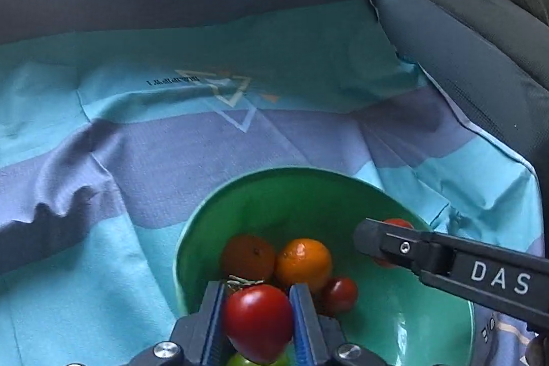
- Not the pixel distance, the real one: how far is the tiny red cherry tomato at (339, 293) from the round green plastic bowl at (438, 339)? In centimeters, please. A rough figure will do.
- about 9 centimetres
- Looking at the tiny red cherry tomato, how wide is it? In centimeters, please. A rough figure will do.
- about 3 centimetres
